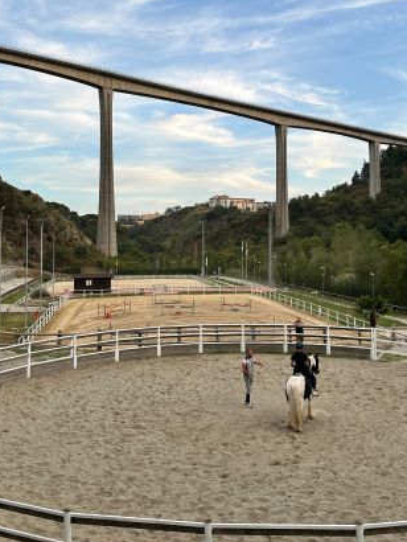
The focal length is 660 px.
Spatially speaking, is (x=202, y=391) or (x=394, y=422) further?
(x=202, y=391)

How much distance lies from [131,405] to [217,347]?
7.75 metres

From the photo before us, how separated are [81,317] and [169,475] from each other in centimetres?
4090

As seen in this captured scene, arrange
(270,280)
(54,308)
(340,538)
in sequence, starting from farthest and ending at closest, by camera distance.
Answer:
(270,280) → (54,308) → (340,538)

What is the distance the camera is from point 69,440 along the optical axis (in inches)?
479

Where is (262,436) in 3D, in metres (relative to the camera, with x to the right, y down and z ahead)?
(1.10, 3.06, 12.51)

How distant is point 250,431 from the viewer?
12861 millimetres

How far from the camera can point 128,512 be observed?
8826mm

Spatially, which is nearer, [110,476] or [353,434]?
[110,476]

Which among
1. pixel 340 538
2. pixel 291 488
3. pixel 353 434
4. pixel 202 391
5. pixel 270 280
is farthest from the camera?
pixel 270 280

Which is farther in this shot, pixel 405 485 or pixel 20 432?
pixel 20 432

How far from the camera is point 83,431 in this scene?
1282 centimetres

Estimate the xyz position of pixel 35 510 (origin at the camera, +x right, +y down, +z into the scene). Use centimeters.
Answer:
(-148, 211, 608)

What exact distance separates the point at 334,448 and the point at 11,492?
5.43 metres

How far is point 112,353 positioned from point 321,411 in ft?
26.1

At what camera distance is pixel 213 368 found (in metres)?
19.5

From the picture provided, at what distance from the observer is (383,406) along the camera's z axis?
14821mm

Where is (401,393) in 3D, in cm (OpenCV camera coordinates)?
(478, 294, 1612)

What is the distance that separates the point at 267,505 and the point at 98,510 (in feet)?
7.25

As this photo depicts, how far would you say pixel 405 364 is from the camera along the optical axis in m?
20.0

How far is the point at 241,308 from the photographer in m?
53.7

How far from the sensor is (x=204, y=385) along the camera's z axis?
1719 centimetres

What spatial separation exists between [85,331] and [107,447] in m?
30.0
